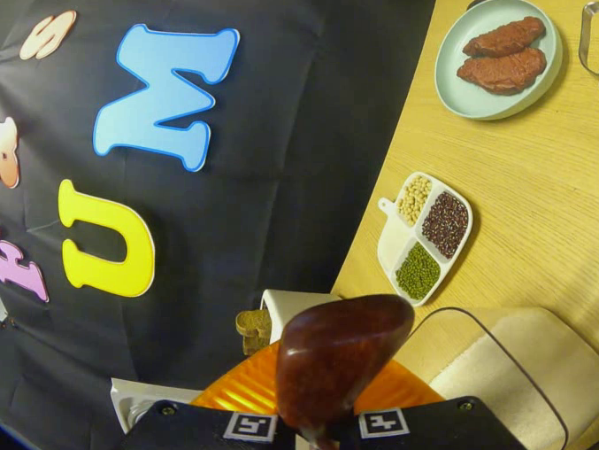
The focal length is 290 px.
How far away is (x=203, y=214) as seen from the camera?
0.609 metres

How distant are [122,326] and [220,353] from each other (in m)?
0.310

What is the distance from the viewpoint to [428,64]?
1.306 ft

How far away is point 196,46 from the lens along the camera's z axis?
18.16 inches

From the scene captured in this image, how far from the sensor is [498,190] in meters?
0.250

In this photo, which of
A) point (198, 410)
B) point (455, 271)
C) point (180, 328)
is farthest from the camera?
point (180, 328)

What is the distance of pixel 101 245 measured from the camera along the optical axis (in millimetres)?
613

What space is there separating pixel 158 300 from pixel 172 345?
0.179 m

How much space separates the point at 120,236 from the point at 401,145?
673mm

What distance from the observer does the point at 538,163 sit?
0.198 meters

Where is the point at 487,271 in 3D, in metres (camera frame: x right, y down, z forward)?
(0.197, 0.058, 0.250)

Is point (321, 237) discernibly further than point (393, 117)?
Yes

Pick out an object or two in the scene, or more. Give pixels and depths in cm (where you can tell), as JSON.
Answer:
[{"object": "dark brown wooden spoon", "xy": [338, 361], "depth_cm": 5.9}, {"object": "light wooden table", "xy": [586, 193]}]

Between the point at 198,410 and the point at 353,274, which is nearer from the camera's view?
the point at 198,410

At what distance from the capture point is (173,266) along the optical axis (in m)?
0.640

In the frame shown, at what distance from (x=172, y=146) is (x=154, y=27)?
34.1 cm

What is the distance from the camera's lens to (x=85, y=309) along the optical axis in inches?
25.55

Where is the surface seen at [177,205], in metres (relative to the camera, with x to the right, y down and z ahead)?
(-0.275, -0.047, 0.597)
